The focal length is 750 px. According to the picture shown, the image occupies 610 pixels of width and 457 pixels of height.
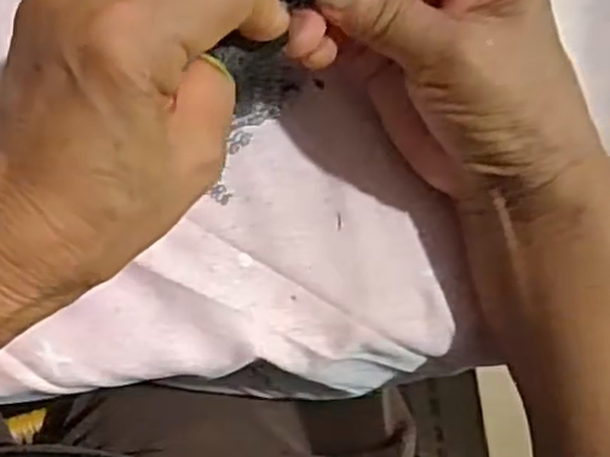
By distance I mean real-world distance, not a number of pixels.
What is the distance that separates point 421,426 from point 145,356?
1.425 ft

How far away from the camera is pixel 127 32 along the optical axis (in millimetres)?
188

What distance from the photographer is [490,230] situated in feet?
1.031

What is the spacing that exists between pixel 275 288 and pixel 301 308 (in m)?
0.014

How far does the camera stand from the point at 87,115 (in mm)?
192

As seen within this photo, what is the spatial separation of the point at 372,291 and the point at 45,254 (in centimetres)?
16.1

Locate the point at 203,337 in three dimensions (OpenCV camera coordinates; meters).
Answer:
(-0.043, 0.046, 0.309)

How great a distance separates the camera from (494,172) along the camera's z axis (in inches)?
11.60

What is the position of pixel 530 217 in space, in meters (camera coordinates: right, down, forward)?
(0.080, -0.003, 0.298)

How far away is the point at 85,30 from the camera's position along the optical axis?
0.185 m

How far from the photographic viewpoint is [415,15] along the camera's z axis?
0.269m

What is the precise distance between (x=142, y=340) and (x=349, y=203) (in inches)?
4.15

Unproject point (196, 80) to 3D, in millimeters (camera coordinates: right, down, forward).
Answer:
(-34, -45, 230)

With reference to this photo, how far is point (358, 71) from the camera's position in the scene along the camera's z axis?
0.324 m

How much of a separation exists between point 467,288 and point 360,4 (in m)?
0.133

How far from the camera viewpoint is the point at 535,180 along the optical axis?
291 mm

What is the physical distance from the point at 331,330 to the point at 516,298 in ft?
0.238

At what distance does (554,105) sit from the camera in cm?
28.5

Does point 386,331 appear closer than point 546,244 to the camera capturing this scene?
No
